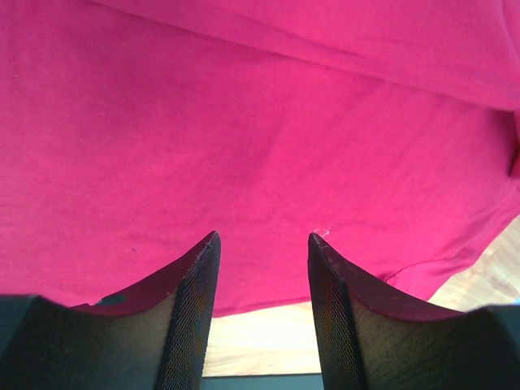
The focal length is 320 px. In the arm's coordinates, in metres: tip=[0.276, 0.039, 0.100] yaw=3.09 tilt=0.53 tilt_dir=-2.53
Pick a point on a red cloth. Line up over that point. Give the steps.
Red cloth: pixel (244, 138)
Spot straight below the gripper: (209, 165)
Offset right in the picture ≈ 0.026 m
Offset up in the picture ≈ 0.015 m
Picture right, in the arm's axes = (cos(yaw), sin(yaw)) = (cos(3.09), sin(3.09)) = (-0.999, 0.052)
Picture up, in the arm's axes = (-sin(yaw), cos(yaw)) = (-0.052, -0.999)
Move = offset right × picture right + offset up × picture up = 0.026 × (-0.999, 0.052) + 0.015 × (-0.052, -0.999) = (-0.027, -0.014) m
Target = tip + move = (0.276, 0.039) + (-0.027, -0.014) = (0.249, 0.025) m
Distance to move = √((-0.027)² + (-0.014)²) = 0.030 m
Already lined up (within 0.02 m)? 0.030 ≥ 0.02, so no
